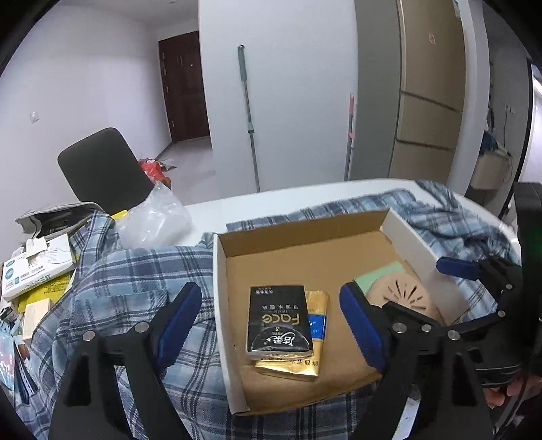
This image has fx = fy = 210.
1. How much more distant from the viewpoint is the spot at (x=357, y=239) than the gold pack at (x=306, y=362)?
Approx. 0.134 m.
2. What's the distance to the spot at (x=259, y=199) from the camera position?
Approx. 0.375 m.
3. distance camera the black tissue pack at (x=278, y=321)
Approx. 0.149 m.
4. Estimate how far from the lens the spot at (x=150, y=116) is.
Approx. 2.519 m.
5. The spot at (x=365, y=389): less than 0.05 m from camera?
No.
